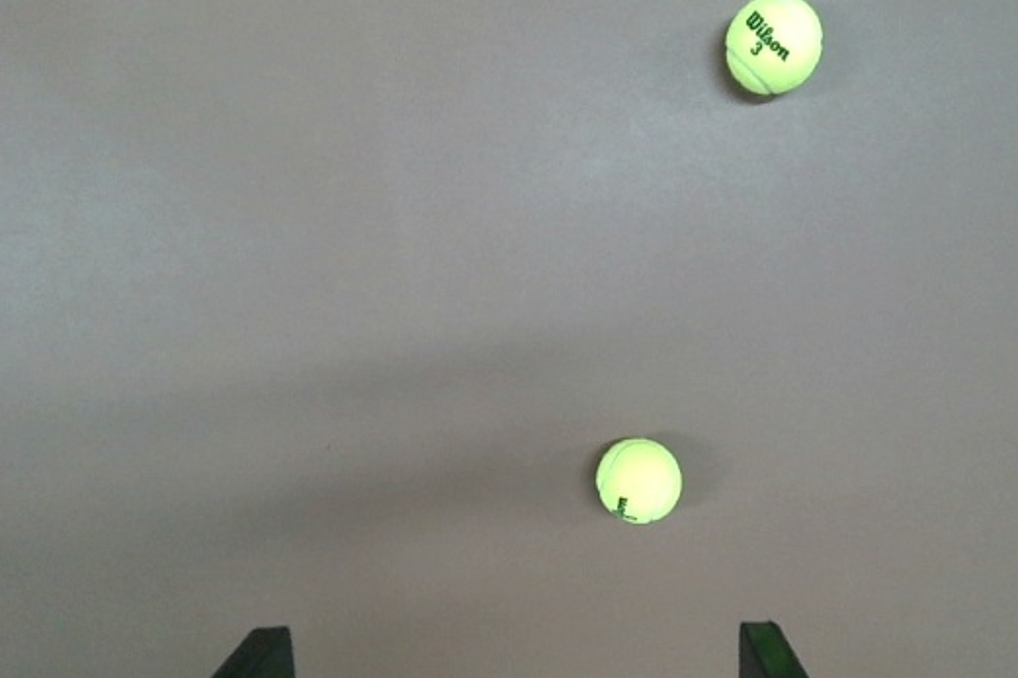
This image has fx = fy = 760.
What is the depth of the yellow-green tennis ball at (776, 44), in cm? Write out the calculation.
True size ≈ 6.6 cm
Endpoints: (725, 44), (821, 44)
Apparent size = 821 - 725 = 96 px
Distance from the camera = focal length × true size / apparent size = 760 × 6.6 / 96 = 52.2 cm
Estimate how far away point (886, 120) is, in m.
0.591
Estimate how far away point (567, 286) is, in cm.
61.6
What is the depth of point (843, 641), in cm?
66.7
